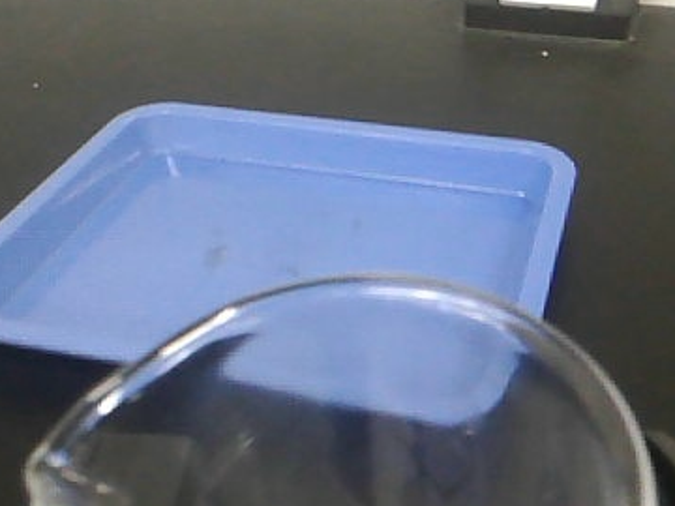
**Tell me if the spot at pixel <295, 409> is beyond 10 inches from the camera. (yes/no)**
No.

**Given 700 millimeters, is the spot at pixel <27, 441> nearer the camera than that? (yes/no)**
Yes.

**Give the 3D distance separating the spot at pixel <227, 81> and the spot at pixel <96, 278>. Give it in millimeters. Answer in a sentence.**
The distance separating the spot at pixel <227, 81> and the spot at pixel <96, 278> is roughly 273 millimeters.

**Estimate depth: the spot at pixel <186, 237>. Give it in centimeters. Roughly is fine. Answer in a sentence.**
The camera sees the spot at pixel <186, 237> at a depth of 59 centimeters.

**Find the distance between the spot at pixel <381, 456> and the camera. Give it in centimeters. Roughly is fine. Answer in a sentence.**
Seen from the camera, the spot at pixel <381, 456> lies at a depth of 12 centimeters.

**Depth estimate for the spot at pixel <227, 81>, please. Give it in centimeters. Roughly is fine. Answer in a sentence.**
Seen from the camera, the spot at pixel <227, 81> lies at a depth of 78 centimeters.

